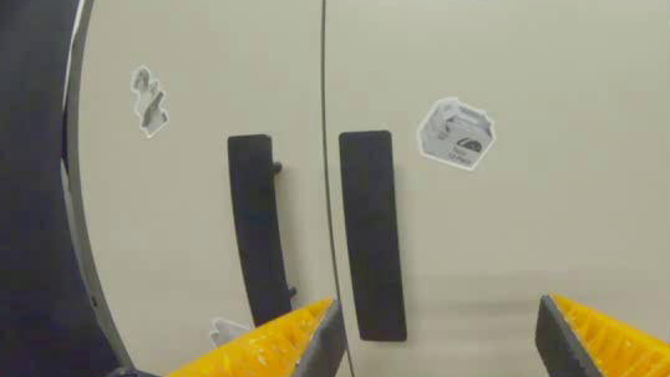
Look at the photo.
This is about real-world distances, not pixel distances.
Measured point to point, the spot at pixel (630, 208) and the spot at pixel (150, 105) are 14.5 inches apart.
The Euclidean distance from the spot at pixel (524, 149) to the spot at pixel (490, 273) measures 3.7 inches.
The spot at pixel (490, 273) lies at roughly 9.5 inches from the camera.
Looking through the camera, the spot at pixel (150, 105) is about 11.7 inches away.
Comparing the spot at pixel (456, 356) and the spot at pixel (614, 141), the more distant object is the spot at pixel (456, 356).
From where the picture was taken, the spot at pixel (524, 149) is about 8.8 inches away.
Of the spot at pixel (630, 208) and the spot at pixel (324, 288), the camera is closer to the spot at pixel (630, 208).
distance from the spot at pixel (456, 356) to the spot at pixel (324, 288) is roughly 4.4 inches
